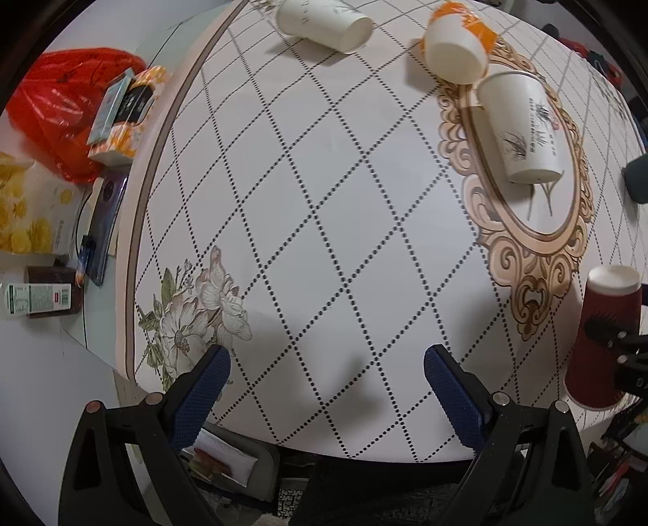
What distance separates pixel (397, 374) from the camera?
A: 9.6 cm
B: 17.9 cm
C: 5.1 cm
B
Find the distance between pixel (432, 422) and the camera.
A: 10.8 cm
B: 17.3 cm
B
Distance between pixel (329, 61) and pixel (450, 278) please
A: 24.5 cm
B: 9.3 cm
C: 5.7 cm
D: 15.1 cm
A
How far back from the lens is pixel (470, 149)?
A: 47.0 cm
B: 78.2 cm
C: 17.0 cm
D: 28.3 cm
C
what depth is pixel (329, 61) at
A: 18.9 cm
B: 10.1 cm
A
